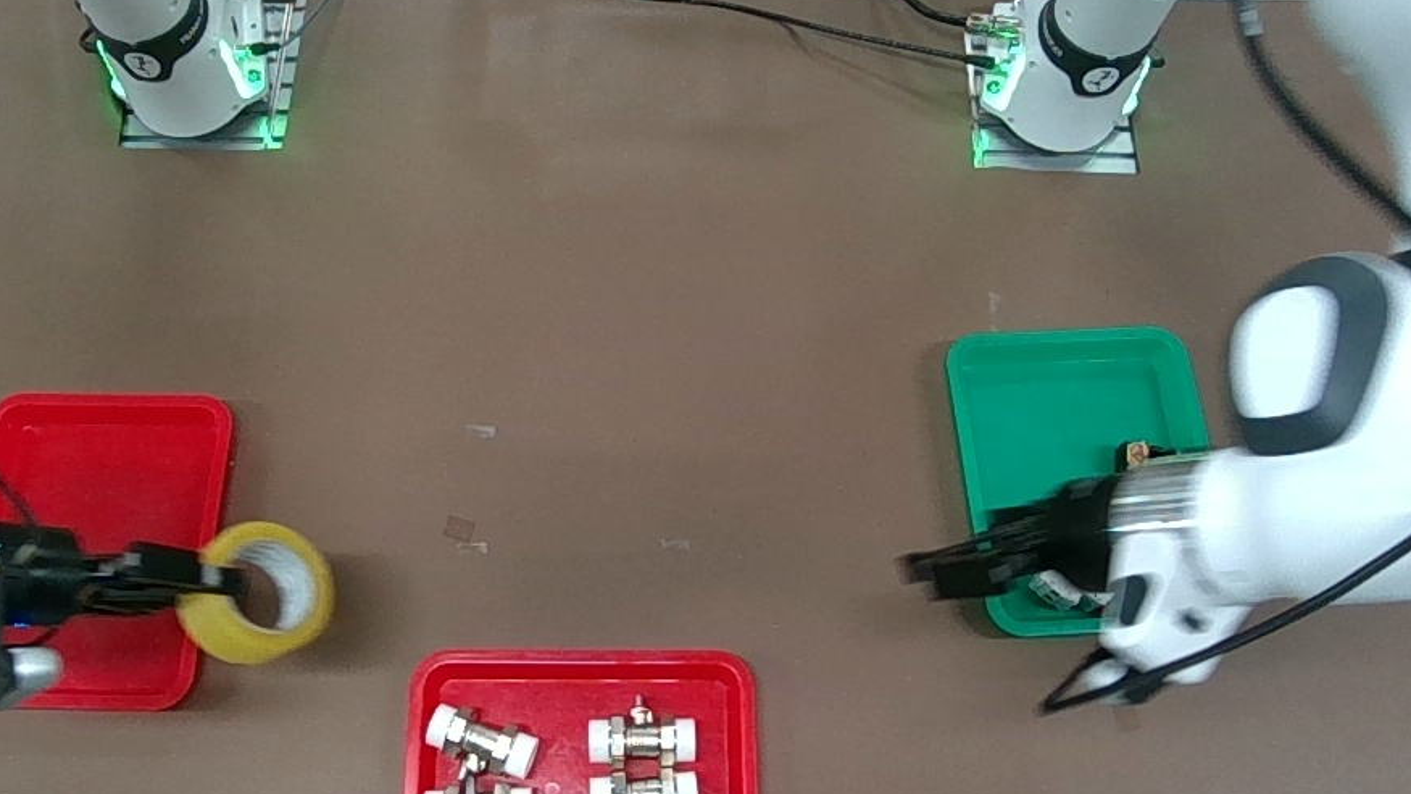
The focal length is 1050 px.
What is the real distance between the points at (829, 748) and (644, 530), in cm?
28.9
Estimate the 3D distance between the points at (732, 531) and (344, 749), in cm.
45.2
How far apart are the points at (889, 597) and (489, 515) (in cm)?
42.6
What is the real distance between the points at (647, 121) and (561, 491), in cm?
47.9
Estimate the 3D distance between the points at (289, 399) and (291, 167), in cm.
30.3
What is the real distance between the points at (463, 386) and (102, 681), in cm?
47.8
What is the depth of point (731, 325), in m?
1.190
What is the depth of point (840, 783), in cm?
102.9
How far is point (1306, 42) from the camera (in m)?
1.314
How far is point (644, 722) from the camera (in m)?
1.012
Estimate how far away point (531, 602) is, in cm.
108.3
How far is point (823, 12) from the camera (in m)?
1.330
